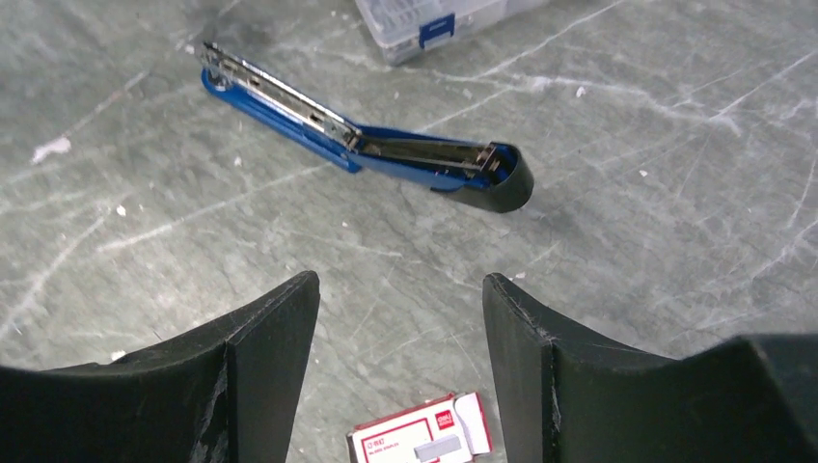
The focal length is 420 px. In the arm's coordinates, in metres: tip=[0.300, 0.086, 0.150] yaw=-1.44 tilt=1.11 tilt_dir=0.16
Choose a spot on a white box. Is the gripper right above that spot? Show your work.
White box: pixel (435, 433)
Where the gripper would land: (420, 306)
Gap right in the image ≈ 0.010 m
Gap up in the image ≈ -0.078 m
Image right, in the arm's axes = (cos(yaw), sin(yaw)) = (cos(-1.44), sin(-1.44)) = (0.130, -0.991)
Image up, in the arm's axes = (-sin(yaw), cos(yaw)) = (0.991, 0.130)
Move = gap right × image right + gap up × image up = 0.010 × (0.130, -0.991) + (-0.078) × (0.991, 0.130) = (-0.076, -0.020) m
Goal = tip + move = (0.300, 0.086) + (-0.076, -0.020) = (0.224, 0.066) m
Length of the move = √((-0.076)² + (-0.020)²) = 0.079 m
Lined up (within 0.02 m)? 0.079 ≥ 0.02, so no
